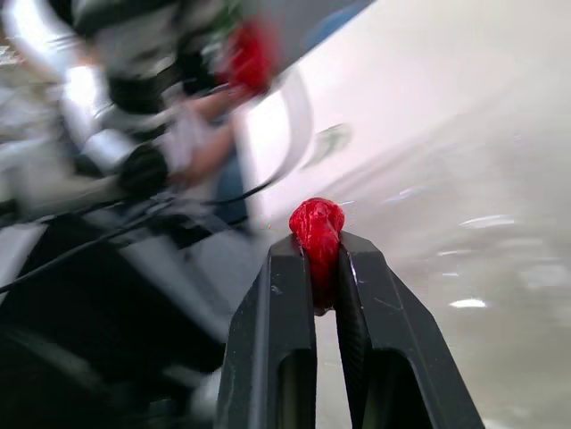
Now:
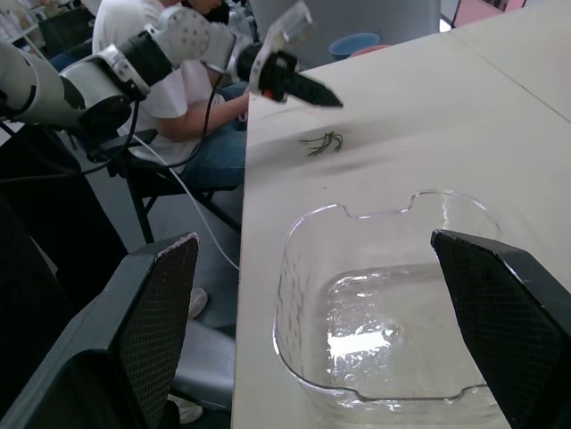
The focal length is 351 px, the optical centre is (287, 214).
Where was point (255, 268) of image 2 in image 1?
hidden
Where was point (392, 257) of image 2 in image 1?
[419, 244]
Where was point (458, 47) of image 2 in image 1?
out of view
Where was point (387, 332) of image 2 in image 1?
hidden
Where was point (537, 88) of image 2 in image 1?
out of view
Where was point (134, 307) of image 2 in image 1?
on the gripper
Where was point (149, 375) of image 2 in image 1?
on the gripper
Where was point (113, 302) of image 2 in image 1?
on the gripper
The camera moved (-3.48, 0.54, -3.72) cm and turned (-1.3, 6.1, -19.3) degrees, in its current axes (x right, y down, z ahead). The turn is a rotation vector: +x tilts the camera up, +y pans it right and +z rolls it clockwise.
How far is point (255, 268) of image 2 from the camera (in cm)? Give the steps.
Same point in image 1: hidden, so can't triangulate
Depth ≈ 35.7 cm
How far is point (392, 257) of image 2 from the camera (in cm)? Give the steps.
Same point in image 1: (419, 244)
Lens distortion: small
Without the rotation = (419, 244) rotated by (1.3, -6.1, 19.3) degrees = (363, 270)
Parallax in x = 363 - 392 = -29 px
Pixels from centre = 363 - 287 = 76 px
Depth = (focal length · move right - pixels from centre · move ahead) / parallax = (351 · (-3.48) - 76 · (-3.72)) / (-29) = (-1221.48 - (-282.72)) / (-29) = -938.76 / (-29) = 32.4 cm
